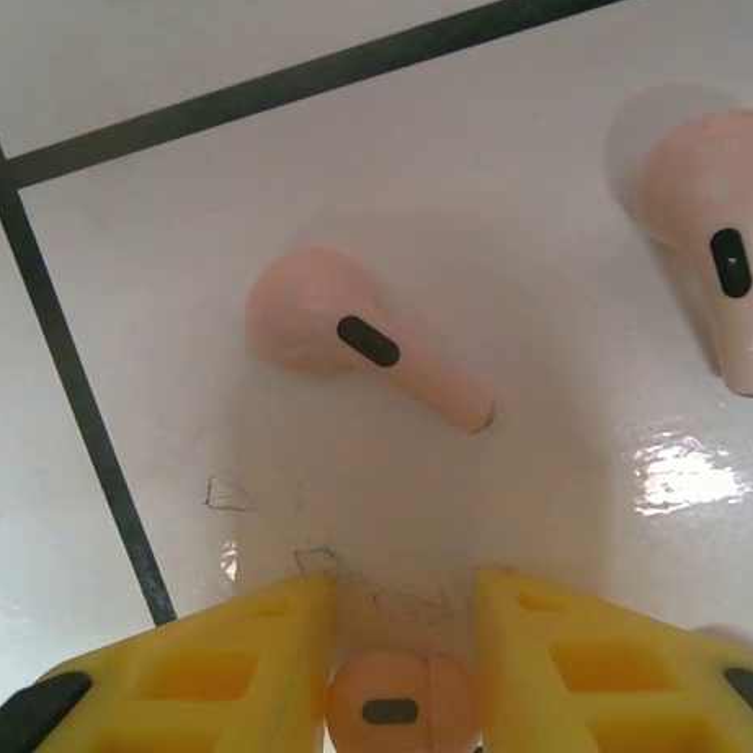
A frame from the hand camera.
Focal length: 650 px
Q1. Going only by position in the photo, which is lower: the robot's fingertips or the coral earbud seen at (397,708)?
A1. the coral earbud seen at (397,708)

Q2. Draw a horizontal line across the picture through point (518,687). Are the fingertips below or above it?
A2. above

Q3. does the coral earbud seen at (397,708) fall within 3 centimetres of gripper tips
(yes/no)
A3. yes

